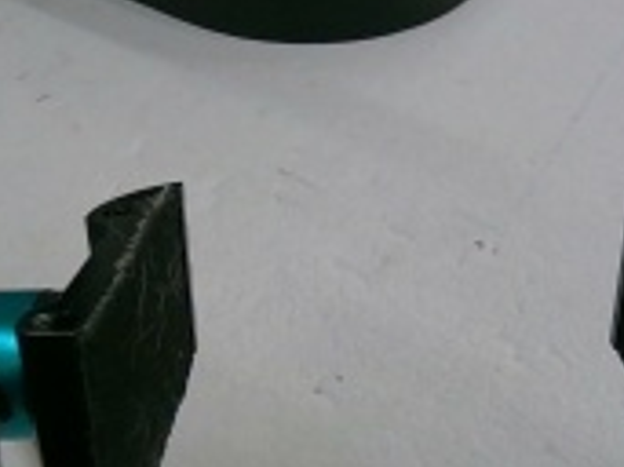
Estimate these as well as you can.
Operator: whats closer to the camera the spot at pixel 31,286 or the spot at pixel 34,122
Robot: the spot at pixel 31,286
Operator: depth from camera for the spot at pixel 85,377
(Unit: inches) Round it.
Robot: 3 inches
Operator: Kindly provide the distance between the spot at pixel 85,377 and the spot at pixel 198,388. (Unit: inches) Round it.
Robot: 4 inches
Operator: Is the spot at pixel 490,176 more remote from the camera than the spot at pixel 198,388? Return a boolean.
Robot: true
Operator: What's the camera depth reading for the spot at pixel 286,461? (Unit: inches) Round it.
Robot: 7 inches
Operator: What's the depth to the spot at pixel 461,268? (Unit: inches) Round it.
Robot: 8 inches
